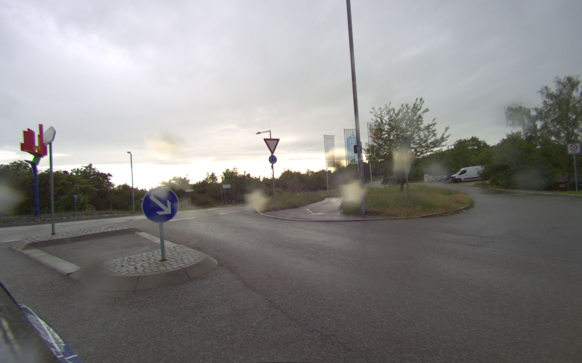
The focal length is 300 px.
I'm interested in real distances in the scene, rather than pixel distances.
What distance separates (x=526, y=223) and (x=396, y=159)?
47.9ft

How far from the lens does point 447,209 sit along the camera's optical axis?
428 inches

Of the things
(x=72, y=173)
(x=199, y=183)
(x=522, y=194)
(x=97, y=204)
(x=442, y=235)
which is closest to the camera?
(x=442, y=235)

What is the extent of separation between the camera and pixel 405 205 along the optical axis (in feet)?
35.9

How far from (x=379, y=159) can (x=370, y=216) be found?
13139 mm

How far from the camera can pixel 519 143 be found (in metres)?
33.1

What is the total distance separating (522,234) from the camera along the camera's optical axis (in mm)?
6960

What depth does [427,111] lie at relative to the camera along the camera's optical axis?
21333 mm

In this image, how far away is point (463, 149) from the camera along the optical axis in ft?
176

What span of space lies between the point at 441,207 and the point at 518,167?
27192 mm

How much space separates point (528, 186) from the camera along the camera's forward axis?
30851 mm

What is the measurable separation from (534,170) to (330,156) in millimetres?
21131

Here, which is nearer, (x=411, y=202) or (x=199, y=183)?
(x=411, y=202)

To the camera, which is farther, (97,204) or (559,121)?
(97,204)

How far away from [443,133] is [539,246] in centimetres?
1843

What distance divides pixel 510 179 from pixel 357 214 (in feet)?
98.8

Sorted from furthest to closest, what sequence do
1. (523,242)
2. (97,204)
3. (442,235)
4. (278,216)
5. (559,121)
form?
(97,204) > (559,121) > (278,216) > (442,235) > (523,242)

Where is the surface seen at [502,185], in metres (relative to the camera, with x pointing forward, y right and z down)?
(33.85, 24.16, 0.51)

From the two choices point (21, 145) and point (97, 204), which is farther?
point (97, 204)

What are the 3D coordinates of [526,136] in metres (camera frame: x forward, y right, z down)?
(34.70, 27.51, -4.88)

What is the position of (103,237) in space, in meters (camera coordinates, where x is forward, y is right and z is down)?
(8.22, -4.98, 1.50)

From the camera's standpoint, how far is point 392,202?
1130 cm

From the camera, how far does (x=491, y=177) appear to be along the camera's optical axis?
115ft
